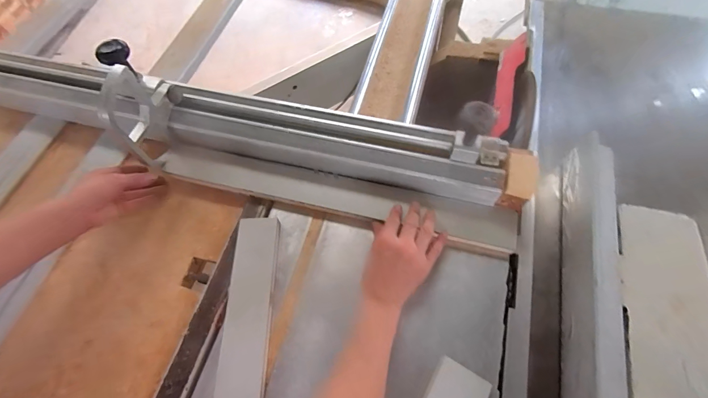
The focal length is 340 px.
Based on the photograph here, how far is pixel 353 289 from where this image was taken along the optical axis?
0.497 metres

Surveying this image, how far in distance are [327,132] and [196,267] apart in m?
0.303

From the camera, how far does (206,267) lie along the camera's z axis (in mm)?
548

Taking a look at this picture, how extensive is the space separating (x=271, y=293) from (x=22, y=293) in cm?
39.9

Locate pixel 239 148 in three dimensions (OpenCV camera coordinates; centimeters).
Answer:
(-19.5, -8.5, 58.1)

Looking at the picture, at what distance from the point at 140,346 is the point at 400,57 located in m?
0.811

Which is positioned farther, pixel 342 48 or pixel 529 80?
pixel 342 48

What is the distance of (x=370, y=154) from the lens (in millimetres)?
532

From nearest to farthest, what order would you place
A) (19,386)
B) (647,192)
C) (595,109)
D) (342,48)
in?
1. (19,386)
2. (647,192)
3. (595,109)
4. (342,48)

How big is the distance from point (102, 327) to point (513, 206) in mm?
641

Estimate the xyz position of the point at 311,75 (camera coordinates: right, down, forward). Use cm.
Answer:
(-18.3, -53.6, 148.5)

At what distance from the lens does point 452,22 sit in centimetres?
123.0

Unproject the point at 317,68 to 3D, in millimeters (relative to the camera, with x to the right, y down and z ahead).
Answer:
(-159, -567, 1489)

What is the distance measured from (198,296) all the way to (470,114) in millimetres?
474

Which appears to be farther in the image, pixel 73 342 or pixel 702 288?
pixel 73 342

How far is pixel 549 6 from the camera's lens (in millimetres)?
801

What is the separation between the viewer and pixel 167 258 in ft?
1.832

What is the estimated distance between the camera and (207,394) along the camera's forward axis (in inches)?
17.77

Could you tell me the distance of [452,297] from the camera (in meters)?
0.486

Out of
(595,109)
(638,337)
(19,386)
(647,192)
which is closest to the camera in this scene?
(638,337)

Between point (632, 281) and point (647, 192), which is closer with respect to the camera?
point (632, 281)

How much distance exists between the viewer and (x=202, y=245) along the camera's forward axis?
22.26 inches

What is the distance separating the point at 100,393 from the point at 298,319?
289 millimetres
